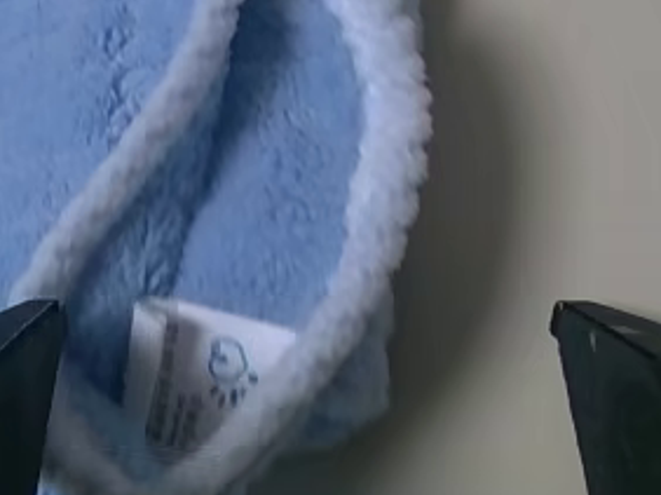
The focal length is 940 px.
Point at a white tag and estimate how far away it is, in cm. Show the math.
Location: (198, 362)
Opposite edges: (179, 456), (217, 311)
Span in pixels = √((217 - 179)² + (456 - 311)²) = 150 px
Actual span ≈ 2.1 cm
Depth = focal length × actual span / span in pixels = 940 × 2.1 / 150 = 13.2 cm
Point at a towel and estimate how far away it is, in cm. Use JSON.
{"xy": [130, 95], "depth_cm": 14.6}
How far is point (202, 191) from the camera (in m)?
0.140
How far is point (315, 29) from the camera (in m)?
0.139
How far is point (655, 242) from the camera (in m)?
0.126
